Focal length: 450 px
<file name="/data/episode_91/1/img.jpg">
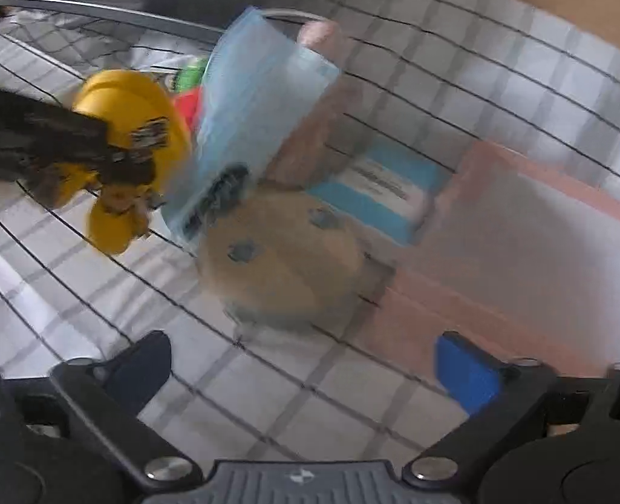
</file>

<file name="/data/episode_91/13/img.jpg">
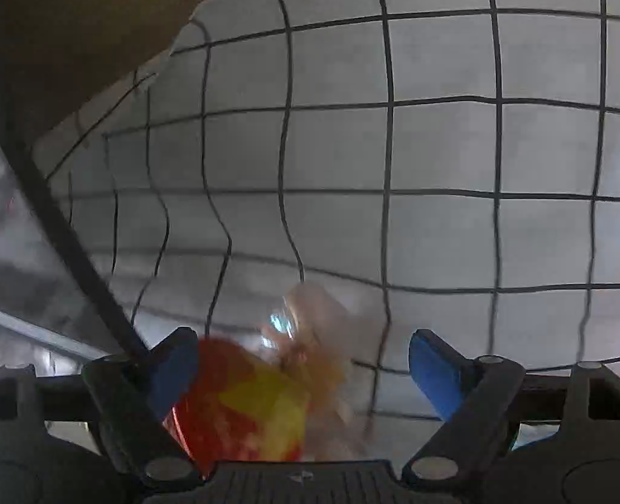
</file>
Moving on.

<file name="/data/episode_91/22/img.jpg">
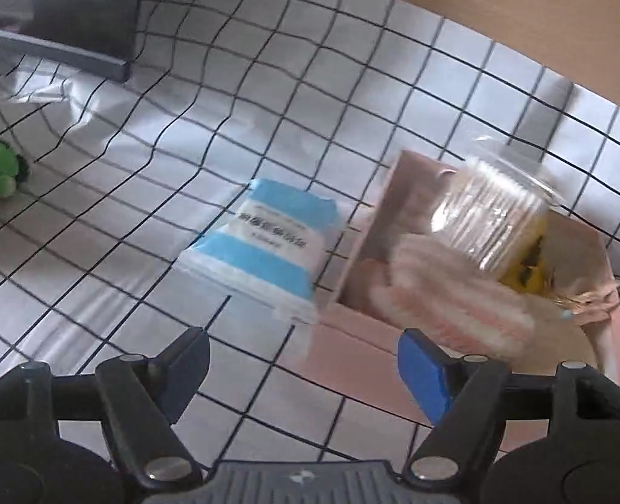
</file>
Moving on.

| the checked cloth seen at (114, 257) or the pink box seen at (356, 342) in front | The pink box. |
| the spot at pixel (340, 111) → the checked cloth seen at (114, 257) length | 23 cm. |
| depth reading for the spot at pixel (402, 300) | 24 cm. |
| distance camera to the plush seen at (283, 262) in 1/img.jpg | 27 cm. |
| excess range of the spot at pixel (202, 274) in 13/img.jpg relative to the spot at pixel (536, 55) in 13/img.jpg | 9 cm. |
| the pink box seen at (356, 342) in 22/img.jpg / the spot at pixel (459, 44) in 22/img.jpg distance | 27 cm. |
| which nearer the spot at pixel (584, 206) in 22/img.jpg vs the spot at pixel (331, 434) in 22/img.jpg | The spot at pixel (331, 434) in 22/img.jpg. |
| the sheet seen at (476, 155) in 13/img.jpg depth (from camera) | 19 cm. |
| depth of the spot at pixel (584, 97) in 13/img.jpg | 16 cm. |
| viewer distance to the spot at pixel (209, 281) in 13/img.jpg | 24 cm. |
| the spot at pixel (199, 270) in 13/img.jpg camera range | 25 cm. |
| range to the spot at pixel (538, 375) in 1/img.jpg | 9 cm. |
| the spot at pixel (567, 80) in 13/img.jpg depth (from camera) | 16 cm. |
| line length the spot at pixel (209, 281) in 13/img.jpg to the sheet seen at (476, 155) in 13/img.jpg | 15 cm. |
